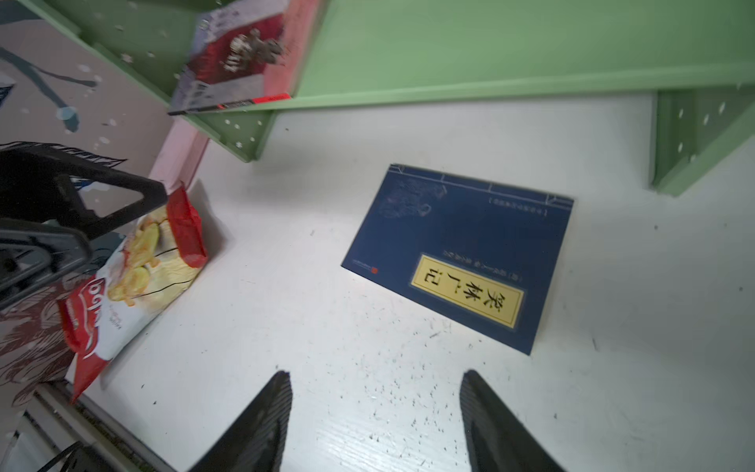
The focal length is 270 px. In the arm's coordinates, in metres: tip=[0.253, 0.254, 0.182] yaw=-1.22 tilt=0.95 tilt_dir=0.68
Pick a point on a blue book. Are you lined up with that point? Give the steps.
Blue book: pixel (457, 241)
Where the gripper would land if lowered straight down: (454, 370)
Offset right in the picture ~ 0.016 m
Offset up in the picture ~ 0.106 m
Picture right, in the arm's axes = (cos(yaw), sin(yaw)) = (cos(-1.22), sin(-1.22)) = (0.344, -0.939)
Picture up, in the arm's axes = (-sin(yaw), cos(yaw)) = (0.939, 0.344)
Move = offset right * picture right + offset up * picture up = 0.016 * (0.344, -0.939) + 0.106 * (0.939, 0.344) = (0.105, 0.021) m
Goal = tip + move = (0.253, 0.254) + (0.105, 0.021) = (0.358, 0.275) m
Length of the move = sqrt(0.105**2 + 0.021**2) = 0.107 m
Lined up (within 0.02 m)? 0.107 >= 0.02, so no
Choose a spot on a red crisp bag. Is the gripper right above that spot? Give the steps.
Red crisp bag: pixel (155, 262)
Where the gripper would land if lowered straight down: (454, 370)
Offset right in the picture ~ -0.381 m
Offset up in the picture ~ 0.117 m
Picture right, in the arm's axes = (cos(yaw), sin(yaw)) = (cos(-1.22), sin(-1.22)) = (0.344, -0.939)
Picture up, in the arm's axes = (-sin(yaw), cos(yaw)) = (0.939, 0.344)
Move = offset right * picture right + offset up * picture up = -0.381 * (0.344, -0.939) + 0.117 * (0.939, 0.344) = (-0.021, 0.398) m
Goal = tip + move = (0.253, 0.254) + (-0.021, 0.398) = (0.232, 0.652) m
Length of the move = sqrt((-0.021)**2 + 0.398**2) = 0.399 m
Lined up (within 0.02 m)? 0.399 >= 0.02, so no
